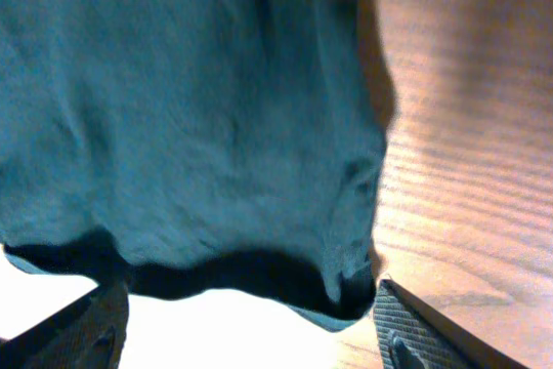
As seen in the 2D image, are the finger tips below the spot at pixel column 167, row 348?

No.

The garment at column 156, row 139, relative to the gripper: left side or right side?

In this image, the garment at column 156, row 139 sits on the gripper's left.

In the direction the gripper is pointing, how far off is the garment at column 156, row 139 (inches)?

The forward offset of the garment at column 156, row 139 from the gripper's fingertips along the approach axis is 2.3 inches.

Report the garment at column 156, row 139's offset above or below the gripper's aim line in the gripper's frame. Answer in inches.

In the tool frame, the vertical correction needed to align with the garment at column 156, row 139 is 1.2 inches up.

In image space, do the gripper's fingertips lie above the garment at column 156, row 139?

No.

